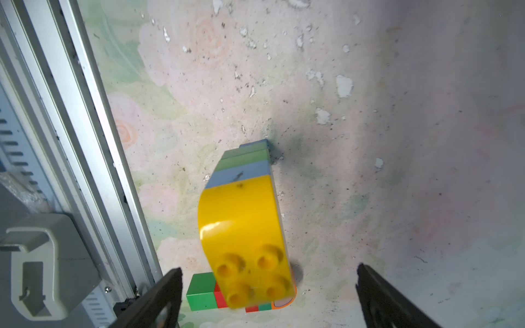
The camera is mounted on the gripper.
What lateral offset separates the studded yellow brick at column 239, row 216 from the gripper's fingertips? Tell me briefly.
Around 1.1 cm to the left.

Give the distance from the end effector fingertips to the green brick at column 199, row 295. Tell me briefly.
Roughly 21.5 cm.

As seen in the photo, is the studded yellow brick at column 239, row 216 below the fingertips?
No.

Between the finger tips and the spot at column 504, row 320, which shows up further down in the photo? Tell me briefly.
In the photo, the spot at column 504, row 320 appears further down.

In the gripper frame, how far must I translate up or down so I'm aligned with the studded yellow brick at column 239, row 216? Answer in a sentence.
I'd say 3.9 cm up.

